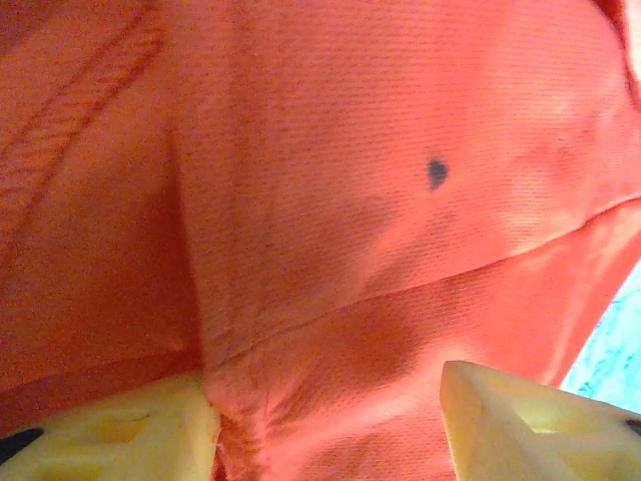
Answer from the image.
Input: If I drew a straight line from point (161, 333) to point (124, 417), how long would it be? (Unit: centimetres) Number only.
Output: 1.8
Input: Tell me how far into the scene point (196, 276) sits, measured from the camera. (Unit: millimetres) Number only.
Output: 80
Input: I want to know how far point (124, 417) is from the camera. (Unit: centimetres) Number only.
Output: 7.1
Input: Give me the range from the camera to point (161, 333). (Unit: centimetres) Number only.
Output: 8.3
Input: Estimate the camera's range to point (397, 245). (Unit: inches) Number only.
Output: 3.8
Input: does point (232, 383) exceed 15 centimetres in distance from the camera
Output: No.
